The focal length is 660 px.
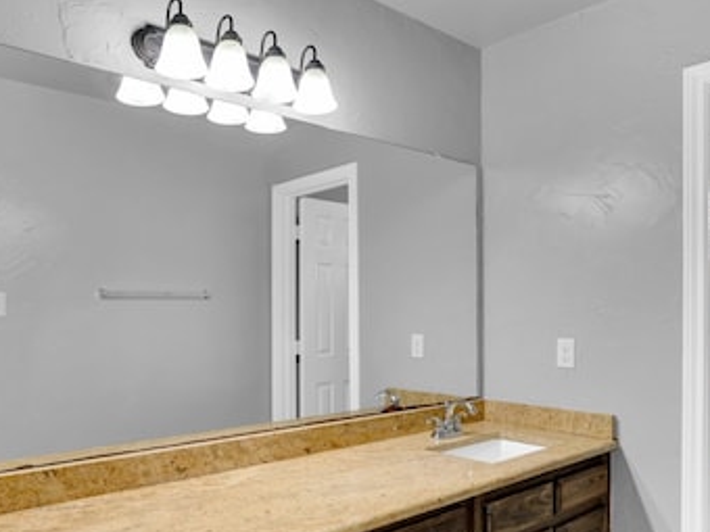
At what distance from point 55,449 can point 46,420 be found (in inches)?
3.0

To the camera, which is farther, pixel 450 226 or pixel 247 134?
pixel 450 226

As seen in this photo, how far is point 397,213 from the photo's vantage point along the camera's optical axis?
251cm

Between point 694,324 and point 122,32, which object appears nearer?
point 122,32

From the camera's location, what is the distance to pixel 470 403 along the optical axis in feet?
8.84

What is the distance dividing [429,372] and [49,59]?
171 centimetres

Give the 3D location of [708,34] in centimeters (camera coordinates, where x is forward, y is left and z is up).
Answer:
(231, -114, 74)

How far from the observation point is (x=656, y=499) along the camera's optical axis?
2316 mm

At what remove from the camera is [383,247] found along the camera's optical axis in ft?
8.04

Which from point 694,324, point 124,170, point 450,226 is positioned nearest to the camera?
point 124,170

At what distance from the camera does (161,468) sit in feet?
5.60

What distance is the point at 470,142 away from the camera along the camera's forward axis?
284 centimetres

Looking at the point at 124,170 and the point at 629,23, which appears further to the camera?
the point at 629,23

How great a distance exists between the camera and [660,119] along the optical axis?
2.39 m

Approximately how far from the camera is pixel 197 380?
1837 mm

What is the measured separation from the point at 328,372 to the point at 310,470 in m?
0.40

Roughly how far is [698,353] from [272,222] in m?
1.46

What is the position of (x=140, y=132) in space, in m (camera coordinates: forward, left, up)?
(1.79, 0.59, 0.36)

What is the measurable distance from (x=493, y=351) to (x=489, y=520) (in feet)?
3.27

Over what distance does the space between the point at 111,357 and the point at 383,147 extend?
1.28m

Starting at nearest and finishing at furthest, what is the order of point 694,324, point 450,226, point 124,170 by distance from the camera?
point 124,170, point 694,324, point 450,226

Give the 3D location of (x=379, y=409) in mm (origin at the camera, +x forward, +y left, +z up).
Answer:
(2402, -85, -535)

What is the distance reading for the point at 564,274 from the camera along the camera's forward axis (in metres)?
2.58
